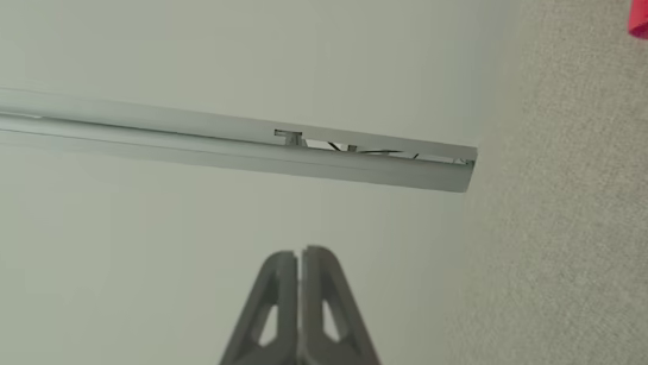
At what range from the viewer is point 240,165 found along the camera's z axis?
77.0 cm

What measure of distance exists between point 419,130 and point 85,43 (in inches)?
16.78

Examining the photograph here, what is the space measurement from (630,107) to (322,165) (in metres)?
0.548

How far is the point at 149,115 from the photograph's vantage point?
2.419 ft

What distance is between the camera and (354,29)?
2.322 ft

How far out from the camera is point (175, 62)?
713 millimetres

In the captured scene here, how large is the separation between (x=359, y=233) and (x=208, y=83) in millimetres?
286

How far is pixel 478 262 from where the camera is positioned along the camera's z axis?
383 millimetres

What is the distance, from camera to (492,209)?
0.374 meters

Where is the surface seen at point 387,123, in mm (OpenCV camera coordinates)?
(77, -75, 752)

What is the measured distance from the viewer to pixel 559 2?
327 millimetres

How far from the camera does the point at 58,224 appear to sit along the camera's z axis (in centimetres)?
78.7

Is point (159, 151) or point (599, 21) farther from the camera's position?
point (159, 151)

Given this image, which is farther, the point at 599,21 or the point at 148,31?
the point at 148,31

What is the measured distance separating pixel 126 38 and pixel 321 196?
0.316m

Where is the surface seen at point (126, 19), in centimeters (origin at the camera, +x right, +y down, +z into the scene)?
(-23.7, -19.4, 69.3)

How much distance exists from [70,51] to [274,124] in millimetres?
263

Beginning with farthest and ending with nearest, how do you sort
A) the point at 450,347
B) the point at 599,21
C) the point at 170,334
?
the point at 170,334 → the point at 450,347 → the point at 599,21

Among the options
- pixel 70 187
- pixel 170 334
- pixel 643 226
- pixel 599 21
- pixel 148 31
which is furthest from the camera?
pixel 170 334

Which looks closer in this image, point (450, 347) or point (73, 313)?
point (450, 347)

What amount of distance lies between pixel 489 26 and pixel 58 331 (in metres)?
0.733

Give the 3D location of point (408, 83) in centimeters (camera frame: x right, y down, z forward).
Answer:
(10.1, -12.1, 73.5)

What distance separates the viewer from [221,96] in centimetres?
73.1
